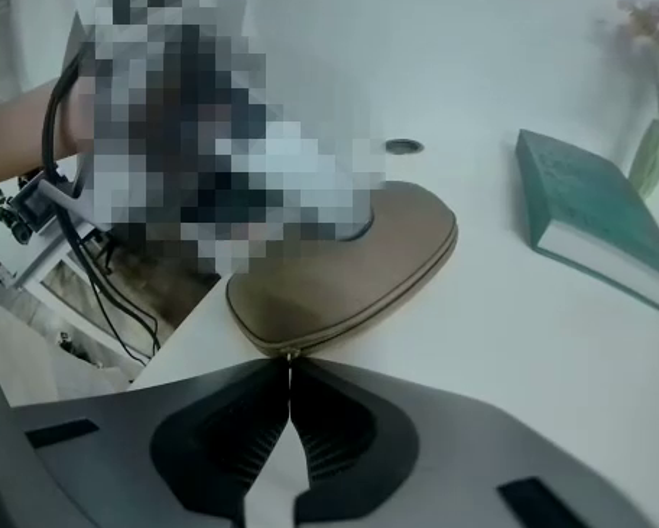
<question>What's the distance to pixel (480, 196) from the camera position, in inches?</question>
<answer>8.4 inches or so.</answer>
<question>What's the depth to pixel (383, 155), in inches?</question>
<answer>11.9 inches from the camera.</answer>
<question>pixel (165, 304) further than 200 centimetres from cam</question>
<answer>No</answer>
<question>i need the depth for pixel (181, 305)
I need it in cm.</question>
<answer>I'd say 118.5 centimetres.</answer>
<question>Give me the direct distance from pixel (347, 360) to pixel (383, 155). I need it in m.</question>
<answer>Roughly 0.285 metres.</answer>
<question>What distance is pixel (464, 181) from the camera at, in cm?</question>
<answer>Around 23.3 centimetres.</answer>
